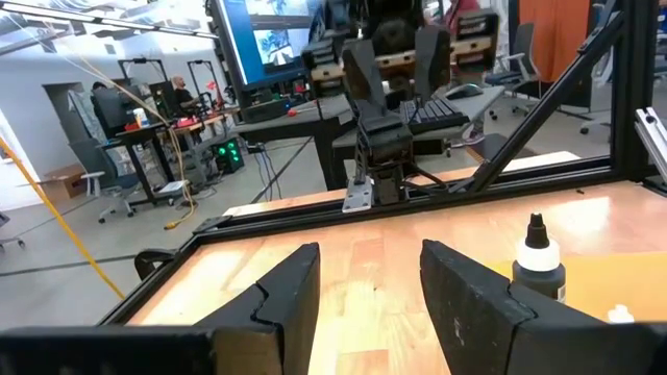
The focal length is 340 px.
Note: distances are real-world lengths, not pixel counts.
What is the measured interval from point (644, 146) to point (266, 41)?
1062 mm

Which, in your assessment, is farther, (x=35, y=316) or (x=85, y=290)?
(x=85, y=290)

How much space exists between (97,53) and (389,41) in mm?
6074

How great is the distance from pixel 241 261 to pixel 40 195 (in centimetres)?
81.6

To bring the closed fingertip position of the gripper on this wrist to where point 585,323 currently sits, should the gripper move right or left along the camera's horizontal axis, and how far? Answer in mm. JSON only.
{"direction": "right", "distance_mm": 32}

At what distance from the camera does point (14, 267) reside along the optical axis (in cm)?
329.0

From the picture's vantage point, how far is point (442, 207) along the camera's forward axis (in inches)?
22.17

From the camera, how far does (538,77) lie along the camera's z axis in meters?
3.557

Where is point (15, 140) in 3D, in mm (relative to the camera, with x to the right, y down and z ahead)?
(-4438, -704, 4612)

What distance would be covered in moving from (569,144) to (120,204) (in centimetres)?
525.2

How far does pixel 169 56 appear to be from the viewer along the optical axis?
5.107 m

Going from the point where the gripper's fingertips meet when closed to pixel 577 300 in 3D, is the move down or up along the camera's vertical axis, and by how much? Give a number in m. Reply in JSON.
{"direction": "down", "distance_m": 0.063}

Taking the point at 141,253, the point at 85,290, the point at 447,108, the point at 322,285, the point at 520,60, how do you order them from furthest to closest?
the point at 520,60 > the point at 85,290 > the point at 447,108 > the point at 141,253 > the point at 322,285

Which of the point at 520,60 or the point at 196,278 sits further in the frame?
the point at 520,60

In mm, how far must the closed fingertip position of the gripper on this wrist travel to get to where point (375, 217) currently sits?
475

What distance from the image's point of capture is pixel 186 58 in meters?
5.198

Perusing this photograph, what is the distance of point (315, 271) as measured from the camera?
0.292 ft

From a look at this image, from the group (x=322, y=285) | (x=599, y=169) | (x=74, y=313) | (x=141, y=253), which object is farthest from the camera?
(x=74, y=313)

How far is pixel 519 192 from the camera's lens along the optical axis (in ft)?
1.771

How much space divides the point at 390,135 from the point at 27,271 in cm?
402.2

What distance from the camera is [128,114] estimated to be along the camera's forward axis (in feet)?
13.791

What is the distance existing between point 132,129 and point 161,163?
571 millimetres

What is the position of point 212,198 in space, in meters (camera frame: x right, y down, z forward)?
(-1.497, 0.090, 4.060)

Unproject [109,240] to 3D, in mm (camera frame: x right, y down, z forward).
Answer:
(-2344, 509, 3459)

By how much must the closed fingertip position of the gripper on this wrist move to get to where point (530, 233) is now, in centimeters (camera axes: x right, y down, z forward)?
(13.1, 1.2, 13.3)

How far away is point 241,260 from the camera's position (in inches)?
21.46

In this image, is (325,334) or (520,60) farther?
(520,60)
